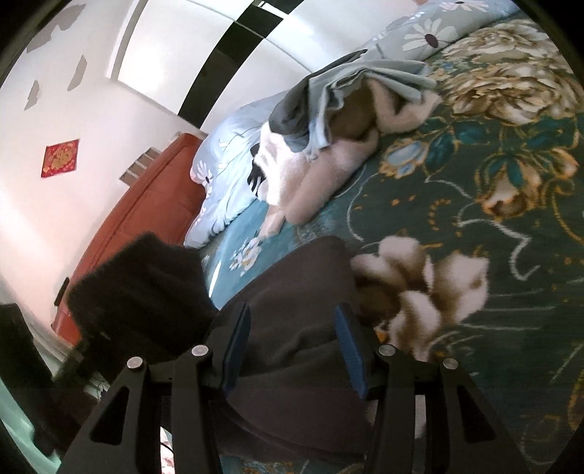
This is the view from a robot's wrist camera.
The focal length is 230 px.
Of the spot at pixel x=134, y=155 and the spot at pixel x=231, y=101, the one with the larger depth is the spot at pixel x=231, y=101.
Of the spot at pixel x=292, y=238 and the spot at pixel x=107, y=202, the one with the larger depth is the spot at pixel x=107, y=202.
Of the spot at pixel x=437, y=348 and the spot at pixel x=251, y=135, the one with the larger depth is the spot at pixel x=251, y=135.
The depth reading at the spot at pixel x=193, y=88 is 1.460 m.
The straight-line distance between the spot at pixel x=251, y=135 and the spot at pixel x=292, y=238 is 0.807 m.
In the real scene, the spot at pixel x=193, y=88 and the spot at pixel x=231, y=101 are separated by 0.403 m, point to point.
